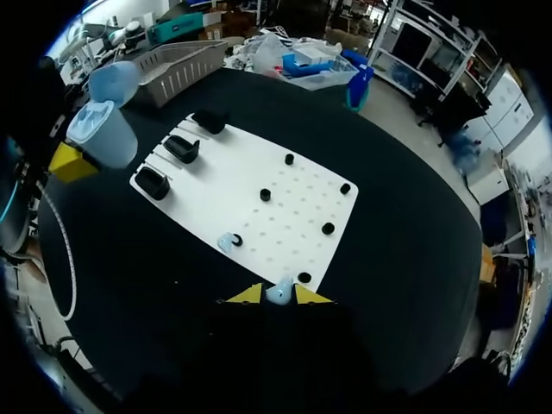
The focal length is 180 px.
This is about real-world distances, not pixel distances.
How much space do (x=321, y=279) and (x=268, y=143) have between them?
0.617ft

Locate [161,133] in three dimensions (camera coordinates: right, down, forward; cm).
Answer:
(-20.7, -14.6, 24.6)

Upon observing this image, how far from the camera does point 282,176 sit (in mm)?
222

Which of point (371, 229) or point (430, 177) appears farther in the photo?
point (430, 177)

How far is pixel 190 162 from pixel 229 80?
25.4cm

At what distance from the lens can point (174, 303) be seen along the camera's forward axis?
16.6cm

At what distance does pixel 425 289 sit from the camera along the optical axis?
0.637ft

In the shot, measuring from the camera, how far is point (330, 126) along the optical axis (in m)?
0.277

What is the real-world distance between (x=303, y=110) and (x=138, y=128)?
328mm

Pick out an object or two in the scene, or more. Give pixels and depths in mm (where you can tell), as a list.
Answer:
- black peg (304, 278): 176 mm
- small light blue earbud (278, 291)

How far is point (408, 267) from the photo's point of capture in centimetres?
20.4

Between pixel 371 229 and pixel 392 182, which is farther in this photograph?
pixel 392 182

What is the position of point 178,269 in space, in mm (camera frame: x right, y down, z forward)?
(-116, 61, 180)

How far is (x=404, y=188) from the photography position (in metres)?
0.250

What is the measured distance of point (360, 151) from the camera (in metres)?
0.265

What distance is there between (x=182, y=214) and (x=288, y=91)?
0.305 metres

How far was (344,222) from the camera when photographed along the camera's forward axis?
0.209 m
